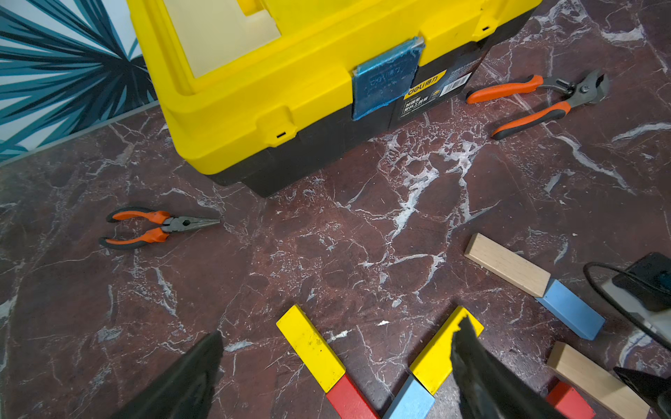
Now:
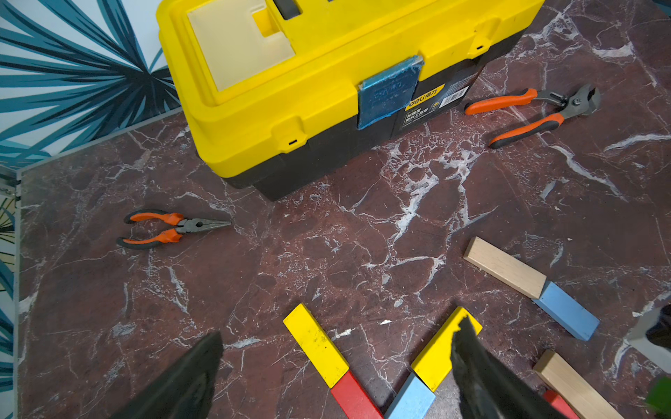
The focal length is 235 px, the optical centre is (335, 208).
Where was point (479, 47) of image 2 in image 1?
[485, 28]
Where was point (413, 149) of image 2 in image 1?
[412, 141]
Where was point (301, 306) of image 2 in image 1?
[295, 307]
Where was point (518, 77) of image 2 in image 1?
[522, 63]
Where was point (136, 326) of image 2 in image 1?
[122, 330]
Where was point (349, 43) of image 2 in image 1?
[342, 22]
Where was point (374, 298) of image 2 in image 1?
[371, 298]
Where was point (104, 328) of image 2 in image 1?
[89, 333]
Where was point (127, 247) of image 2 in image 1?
[110, 248]
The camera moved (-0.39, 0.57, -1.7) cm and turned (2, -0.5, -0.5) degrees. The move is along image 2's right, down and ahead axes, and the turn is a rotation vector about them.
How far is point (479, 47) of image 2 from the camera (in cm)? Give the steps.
Match in image 1: (485, 28)
Lens distortion: small, but non-square pixels can throw off triangulation
Depth ≈ 23.4 cm
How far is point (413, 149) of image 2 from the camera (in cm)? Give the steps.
Match in image 1: (412, 141)
Lens distortion: small
Without the rotation = (412, 141) rotated by (-2, 0.5, 0.5) degrees = (414, 150)
Shift in x = 414 - 413 = 1 px, too small to triangulate
Depth ≈ 35.8 cm
